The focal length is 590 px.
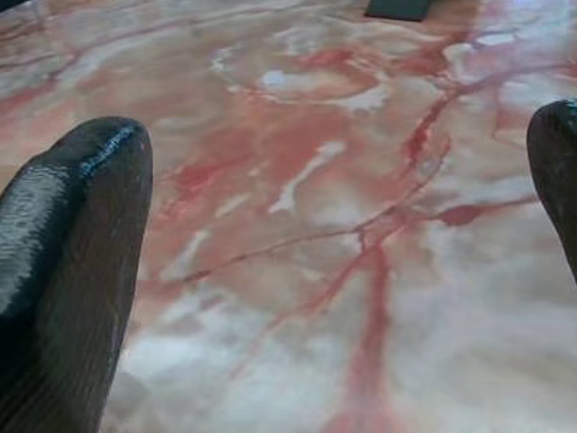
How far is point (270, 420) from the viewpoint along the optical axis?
201 mm

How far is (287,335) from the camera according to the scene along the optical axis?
0.760 ft

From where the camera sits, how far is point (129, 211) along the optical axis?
0.287 ft

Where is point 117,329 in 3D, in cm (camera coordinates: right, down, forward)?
(-2.4, 1.6, 8.3)

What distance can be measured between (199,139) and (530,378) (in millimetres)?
259

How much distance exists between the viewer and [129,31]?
66.2cm

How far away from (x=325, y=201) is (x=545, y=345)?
13.0 centimetres

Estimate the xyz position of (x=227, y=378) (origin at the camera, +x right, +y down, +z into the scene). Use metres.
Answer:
(-0.023, 0.059, 0.219)

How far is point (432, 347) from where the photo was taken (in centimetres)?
21.5

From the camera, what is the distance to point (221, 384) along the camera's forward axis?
0.713 feet

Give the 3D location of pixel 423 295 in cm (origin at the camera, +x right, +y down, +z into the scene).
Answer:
(5.3, 3.1, 23.7)

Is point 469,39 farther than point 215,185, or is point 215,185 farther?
point 469,39

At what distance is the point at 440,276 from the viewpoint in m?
0.244

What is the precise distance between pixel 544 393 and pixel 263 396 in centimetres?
9.3

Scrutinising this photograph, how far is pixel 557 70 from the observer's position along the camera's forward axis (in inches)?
15.15

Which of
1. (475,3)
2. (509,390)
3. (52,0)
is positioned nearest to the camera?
(509,390)

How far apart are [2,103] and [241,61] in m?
0.220

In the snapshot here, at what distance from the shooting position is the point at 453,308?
22.8 centimetres

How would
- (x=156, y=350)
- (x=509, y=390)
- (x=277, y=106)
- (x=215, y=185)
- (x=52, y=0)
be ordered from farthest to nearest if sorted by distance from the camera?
(x=52, y=0) > (x=277, y=106) > (x=215, y=185) > (x=156, y=350) > (x=509, y=390)

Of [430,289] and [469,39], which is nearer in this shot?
[430,289]

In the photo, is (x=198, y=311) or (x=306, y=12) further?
(x=306, y=12)

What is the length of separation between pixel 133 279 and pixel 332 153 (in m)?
0.259

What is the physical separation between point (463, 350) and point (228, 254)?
11.7 cm
